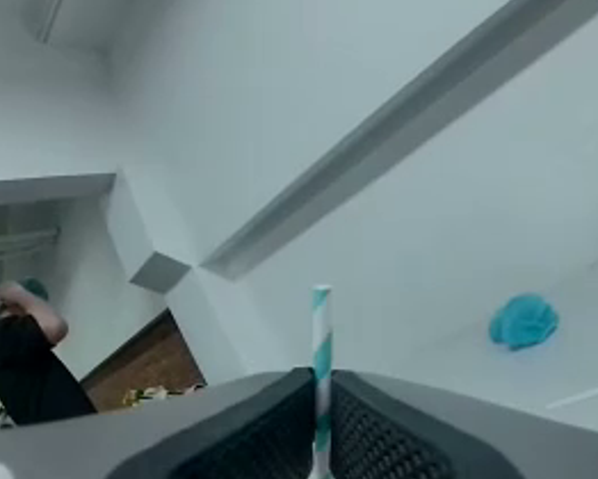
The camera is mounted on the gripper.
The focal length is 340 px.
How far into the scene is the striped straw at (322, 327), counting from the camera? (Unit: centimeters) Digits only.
11.5

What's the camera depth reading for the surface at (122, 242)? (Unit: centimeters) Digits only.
183.8

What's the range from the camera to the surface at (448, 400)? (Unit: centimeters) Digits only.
8.6

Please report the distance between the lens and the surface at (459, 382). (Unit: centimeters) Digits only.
69.7

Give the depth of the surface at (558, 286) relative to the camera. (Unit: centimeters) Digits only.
80.0

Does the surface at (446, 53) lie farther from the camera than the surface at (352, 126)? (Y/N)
N

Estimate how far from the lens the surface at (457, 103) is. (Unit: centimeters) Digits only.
102.0

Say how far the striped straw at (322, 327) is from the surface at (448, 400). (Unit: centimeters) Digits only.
4.6

